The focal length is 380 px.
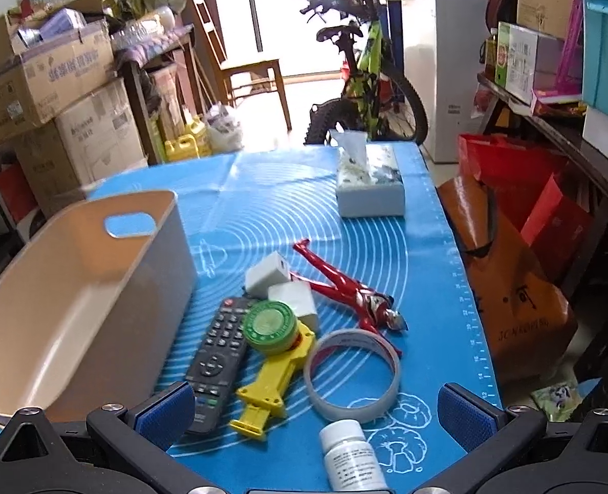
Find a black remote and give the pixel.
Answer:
(221,358)

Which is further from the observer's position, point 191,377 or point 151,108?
point 151,108

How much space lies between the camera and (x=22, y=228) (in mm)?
1051

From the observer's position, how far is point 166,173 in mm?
744

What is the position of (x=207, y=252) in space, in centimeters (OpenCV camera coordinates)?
(-12.8, 0.6, 50.1)

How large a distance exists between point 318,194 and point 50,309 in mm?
412

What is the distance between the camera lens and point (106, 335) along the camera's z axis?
257 mm

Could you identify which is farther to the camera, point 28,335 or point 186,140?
point 186,140

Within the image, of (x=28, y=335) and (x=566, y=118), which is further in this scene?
(x=566, y=118)

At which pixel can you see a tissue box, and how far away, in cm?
(368,184), 48.3 cm

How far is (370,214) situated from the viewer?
50.7 cm

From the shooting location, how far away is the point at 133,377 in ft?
0.96

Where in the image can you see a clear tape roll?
[352,374]

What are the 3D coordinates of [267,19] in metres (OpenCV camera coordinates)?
(-0.314, -1.896, 2.757)

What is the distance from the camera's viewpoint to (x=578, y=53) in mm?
624

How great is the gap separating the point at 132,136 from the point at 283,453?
4.322ft

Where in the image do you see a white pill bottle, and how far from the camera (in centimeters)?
(352, 456), 22.7 centimeters

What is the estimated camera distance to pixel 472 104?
1.36 metres

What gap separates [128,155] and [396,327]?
1.24m

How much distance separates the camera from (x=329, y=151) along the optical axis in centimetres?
70.1

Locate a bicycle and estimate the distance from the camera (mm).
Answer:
(365,82), 1058 mm

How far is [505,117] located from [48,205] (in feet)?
5.10
